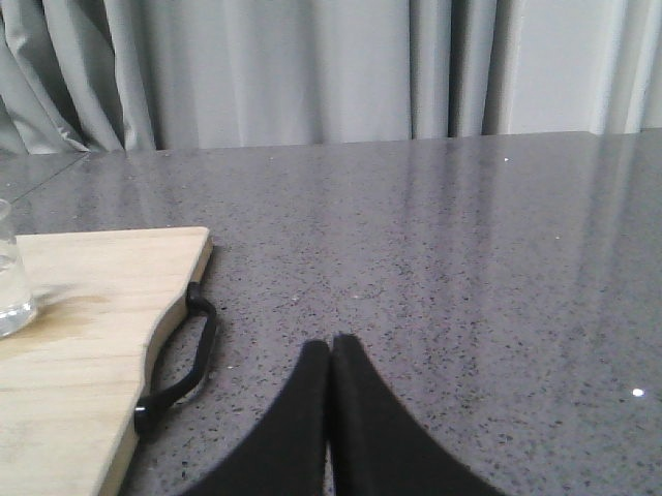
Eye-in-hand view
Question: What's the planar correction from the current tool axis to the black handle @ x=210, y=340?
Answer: Left 6.4cm / down 7.3cm.

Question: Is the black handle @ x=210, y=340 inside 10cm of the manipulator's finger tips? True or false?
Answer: False.

